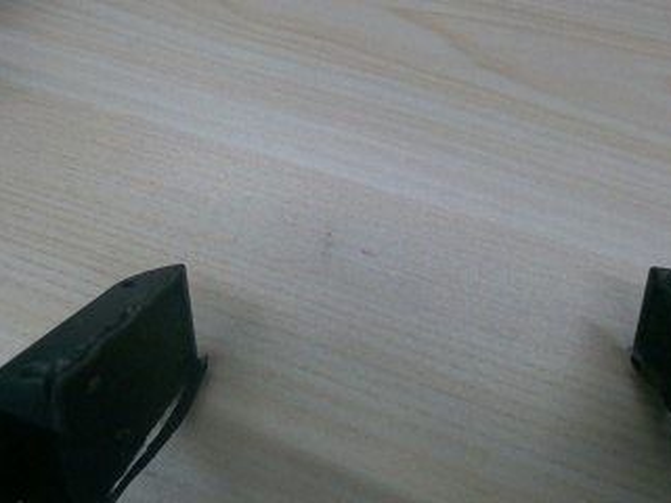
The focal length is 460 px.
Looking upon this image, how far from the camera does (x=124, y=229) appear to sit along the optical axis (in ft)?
0.388

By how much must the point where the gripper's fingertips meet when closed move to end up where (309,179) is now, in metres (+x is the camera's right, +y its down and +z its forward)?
(-0.025, -0.026, 0.011)

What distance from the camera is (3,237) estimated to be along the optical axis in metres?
0.120

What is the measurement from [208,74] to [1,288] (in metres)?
0.080

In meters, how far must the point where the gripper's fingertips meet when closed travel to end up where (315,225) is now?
0.027

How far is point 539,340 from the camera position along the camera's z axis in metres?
0.098

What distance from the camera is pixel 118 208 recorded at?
0.398ft

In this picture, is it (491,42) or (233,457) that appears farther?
(491,42)

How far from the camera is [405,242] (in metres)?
0.111

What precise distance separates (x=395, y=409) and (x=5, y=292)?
0.094 m

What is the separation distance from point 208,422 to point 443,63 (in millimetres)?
119

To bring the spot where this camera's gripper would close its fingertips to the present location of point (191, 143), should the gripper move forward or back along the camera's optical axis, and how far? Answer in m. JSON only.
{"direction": "forward", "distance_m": 0.019}

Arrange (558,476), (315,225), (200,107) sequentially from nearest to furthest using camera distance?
(558,476)
(315,225)
(200,107)

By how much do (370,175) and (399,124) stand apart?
0.020 metres

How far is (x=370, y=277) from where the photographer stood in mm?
108

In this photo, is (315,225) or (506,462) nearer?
(506,462)

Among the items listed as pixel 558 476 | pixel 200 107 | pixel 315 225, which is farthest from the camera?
pixel 200 107

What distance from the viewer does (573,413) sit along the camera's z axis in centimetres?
9.1

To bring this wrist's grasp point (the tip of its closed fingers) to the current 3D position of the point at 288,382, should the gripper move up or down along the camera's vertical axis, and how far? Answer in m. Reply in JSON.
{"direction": "down", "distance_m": 0.021}

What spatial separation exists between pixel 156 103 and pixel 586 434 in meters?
0.140

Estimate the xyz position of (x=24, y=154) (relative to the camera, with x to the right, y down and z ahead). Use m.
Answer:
(-0.085, -0.027, 0.132)

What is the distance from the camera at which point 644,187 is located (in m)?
0.114

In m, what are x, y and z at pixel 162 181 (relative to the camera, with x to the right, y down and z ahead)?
(-0.045, -0.019, 0.124)

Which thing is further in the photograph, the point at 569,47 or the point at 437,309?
the point at 569,47

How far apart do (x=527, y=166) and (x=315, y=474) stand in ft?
0.302

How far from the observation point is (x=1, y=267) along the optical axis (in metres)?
0.116

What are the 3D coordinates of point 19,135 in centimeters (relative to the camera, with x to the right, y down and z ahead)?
(-8.8, -3.3, 13.5)
